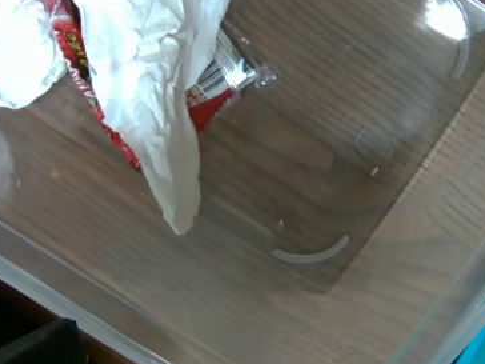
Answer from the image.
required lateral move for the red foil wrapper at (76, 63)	Left.
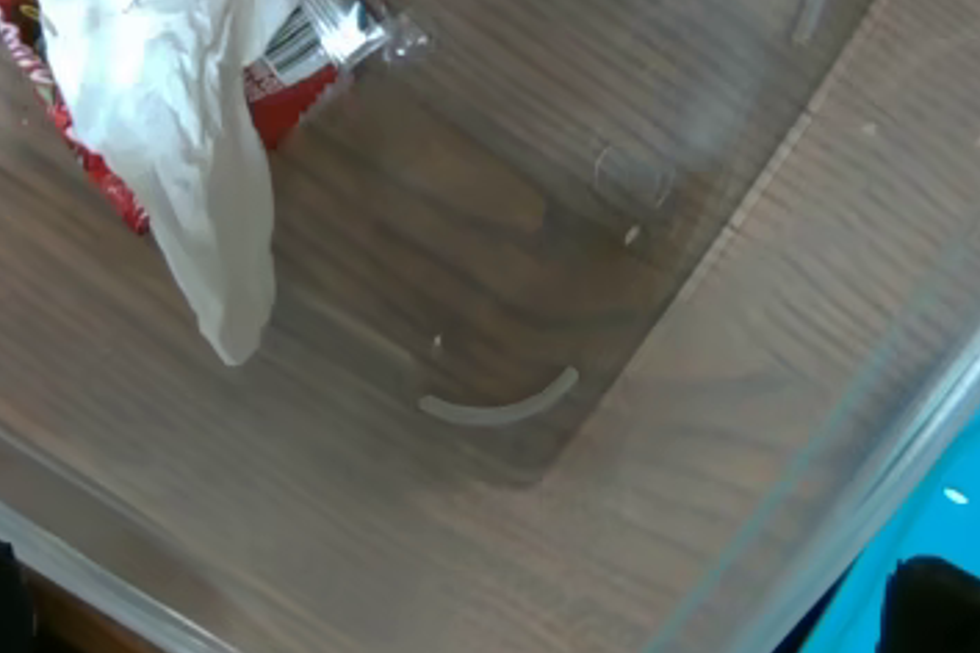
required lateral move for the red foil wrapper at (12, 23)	Left.
